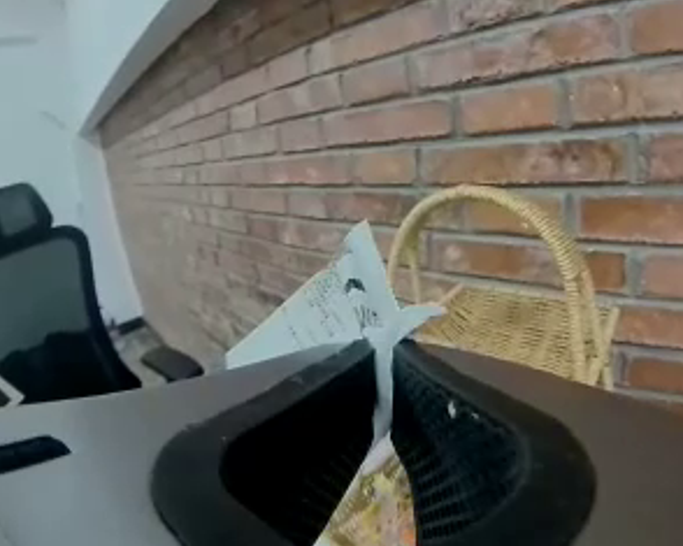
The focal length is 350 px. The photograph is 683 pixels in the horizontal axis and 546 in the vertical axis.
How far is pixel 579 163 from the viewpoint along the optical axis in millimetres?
284

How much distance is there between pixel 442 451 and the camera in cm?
9.2

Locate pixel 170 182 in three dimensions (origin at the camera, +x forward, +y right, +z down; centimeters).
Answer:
(112.1, -58.8, -28.3)

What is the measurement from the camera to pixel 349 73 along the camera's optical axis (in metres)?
0.435

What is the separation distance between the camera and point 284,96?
0.550 metres

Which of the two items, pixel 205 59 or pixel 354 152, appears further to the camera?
pixel 205 59

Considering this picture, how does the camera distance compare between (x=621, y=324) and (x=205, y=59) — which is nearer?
(x=621, y=324)

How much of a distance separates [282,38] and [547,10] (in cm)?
43.2

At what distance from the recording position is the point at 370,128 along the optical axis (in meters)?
0.447

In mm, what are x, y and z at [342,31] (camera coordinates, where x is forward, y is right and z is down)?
(415, -5, -336)

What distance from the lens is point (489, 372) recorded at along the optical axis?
0.310 ft

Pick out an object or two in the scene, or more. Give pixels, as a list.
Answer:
- sachet (314, 321)
- basket handle (554, 259)

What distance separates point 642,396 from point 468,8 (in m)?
0.484

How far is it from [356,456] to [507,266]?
0.340 meters

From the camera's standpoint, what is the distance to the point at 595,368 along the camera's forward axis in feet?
0.658

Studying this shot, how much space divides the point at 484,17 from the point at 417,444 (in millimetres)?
380

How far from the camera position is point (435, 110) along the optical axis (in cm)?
36.9

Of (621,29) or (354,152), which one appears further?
(354,152)
